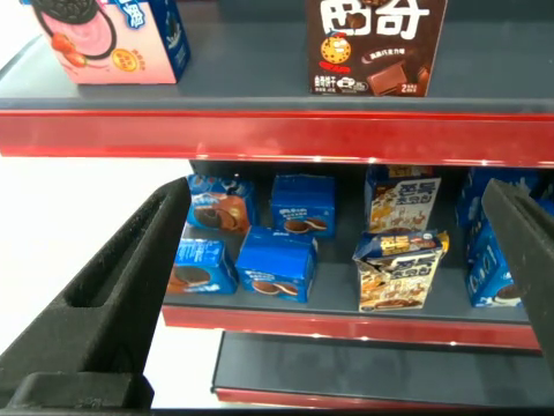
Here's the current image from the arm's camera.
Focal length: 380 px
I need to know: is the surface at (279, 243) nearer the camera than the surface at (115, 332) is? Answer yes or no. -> no
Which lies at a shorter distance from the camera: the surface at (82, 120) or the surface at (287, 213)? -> the surface at (82, 120)
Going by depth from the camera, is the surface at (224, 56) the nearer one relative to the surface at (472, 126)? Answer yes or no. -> no
